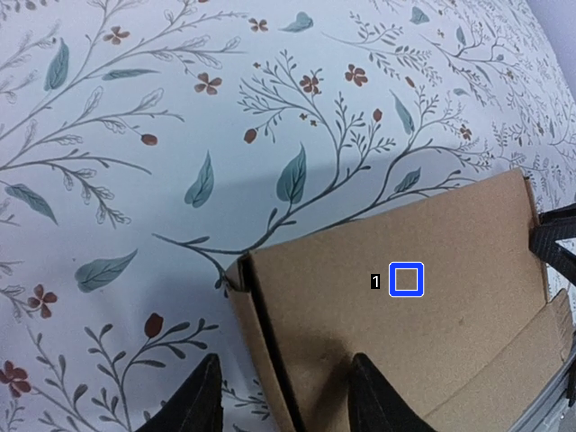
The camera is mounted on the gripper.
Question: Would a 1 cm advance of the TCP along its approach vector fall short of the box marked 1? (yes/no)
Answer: yes

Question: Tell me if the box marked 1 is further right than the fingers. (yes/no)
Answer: yes

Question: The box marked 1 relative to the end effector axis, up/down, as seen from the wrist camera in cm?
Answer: up by 1.9 cm

